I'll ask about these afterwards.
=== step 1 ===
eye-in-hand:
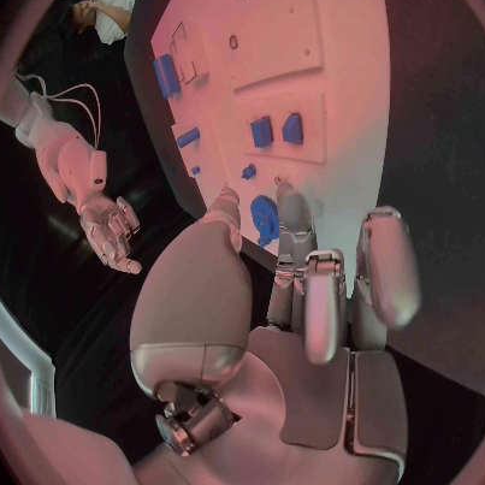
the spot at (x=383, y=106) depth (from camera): 7 cm
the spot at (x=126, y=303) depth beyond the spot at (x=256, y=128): 76 cm
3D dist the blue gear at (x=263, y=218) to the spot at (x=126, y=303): 109 cm
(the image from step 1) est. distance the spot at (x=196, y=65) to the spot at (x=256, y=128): 12 cm
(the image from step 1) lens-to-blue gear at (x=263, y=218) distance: 22 cm
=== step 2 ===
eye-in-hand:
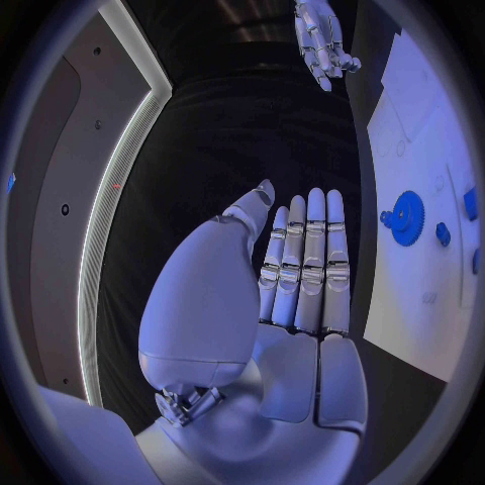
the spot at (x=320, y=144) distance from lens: 59 cm
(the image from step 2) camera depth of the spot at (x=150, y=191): 89 cm
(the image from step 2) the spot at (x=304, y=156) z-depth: 60 cm
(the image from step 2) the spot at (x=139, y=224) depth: 86 cm
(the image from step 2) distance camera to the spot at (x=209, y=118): 87 cm
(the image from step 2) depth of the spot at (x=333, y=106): 61 cm
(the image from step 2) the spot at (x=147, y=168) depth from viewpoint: 99 cm
